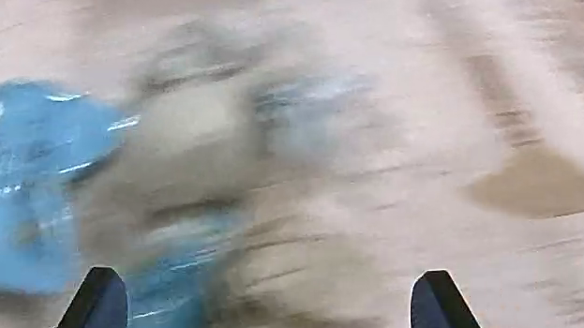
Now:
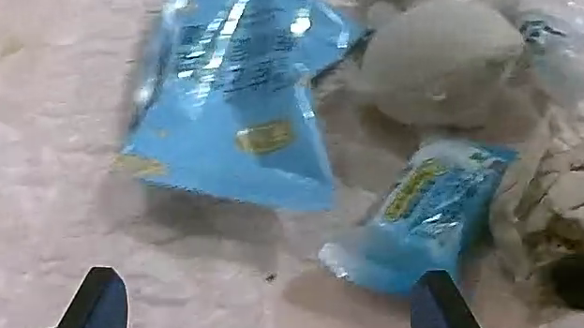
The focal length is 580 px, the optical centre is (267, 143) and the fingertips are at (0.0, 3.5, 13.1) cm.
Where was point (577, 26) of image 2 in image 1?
[323, 91]
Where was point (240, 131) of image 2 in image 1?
[16, 228]
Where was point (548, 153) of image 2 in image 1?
[257, 229]
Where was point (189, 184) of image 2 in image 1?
out of view
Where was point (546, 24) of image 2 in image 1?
[283, 96]
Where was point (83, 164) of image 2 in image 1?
out of view
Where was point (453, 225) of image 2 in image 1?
[178, 305]
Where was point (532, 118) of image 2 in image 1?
[279, 189]
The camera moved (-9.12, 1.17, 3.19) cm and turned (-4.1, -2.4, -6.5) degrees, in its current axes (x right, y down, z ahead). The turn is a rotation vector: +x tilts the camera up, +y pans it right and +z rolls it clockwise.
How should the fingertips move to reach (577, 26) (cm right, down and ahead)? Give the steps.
Same point in image 1: (323, 91)
Lens distortion: too large to triangulate
Estimated depth ≈ 22.3 cm
Right of the camera ≈ 13.5 cm
Down from the camera ≈ -5.1 cm
Offset = (right, down, depth) - fingertips = (13.5, -5.1, 22.3) - (0.0, 3.5, 13.1) = (13.5, -8.6, 9.2) cm
Would the fingertips close on that exact spot? no
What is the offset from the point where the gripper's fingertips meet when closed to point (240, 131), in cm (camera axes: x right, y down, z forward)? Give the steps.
Same point in image 1: (16, 228)
Lens distortion: too large to triangulate
Estimated depth ≈ 20.1 cm
Right of the camera = (x - centre x) · depth / focal length = (240 - 267) · 20.1 / 580 = -0.9 cm
Down from the camera = (y - centre y) · depth / focal length = (131 - 143) · 20.1 / 580 = -0.4 cm
Offset = (right, down, depth) - fingertips = (-0.9, -0.4, 20.1) - (0.0, 3.5, 13.1) = (-0.9, -3.9, 7.0) cm
Would the fingertips close on that exact spot? no
